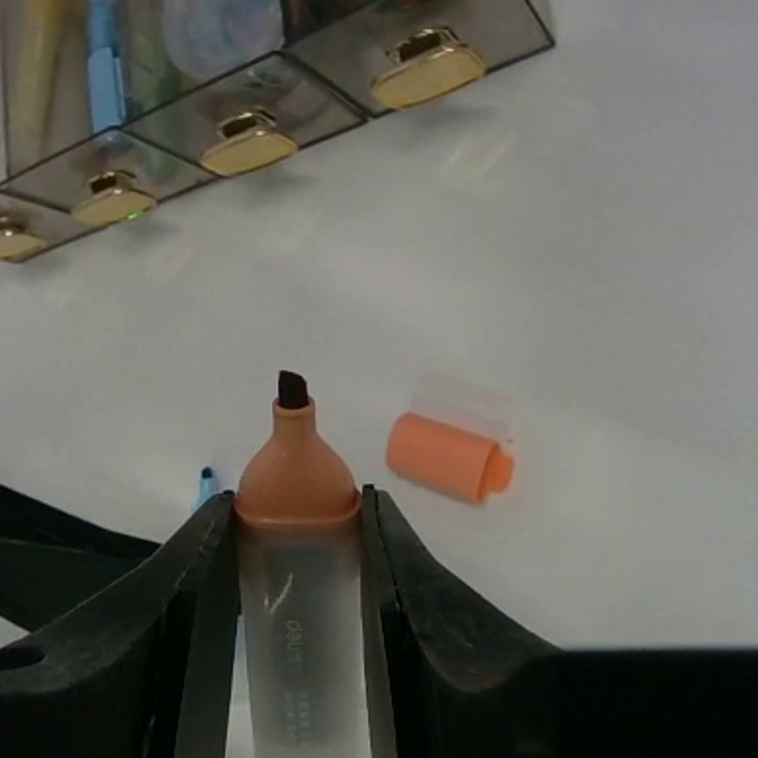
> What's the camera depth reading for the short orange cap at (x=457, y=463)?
27.3 cm
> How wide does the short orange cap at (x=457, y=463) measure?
2.3 cm
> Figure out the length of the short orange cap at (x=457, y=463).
4.7 cm
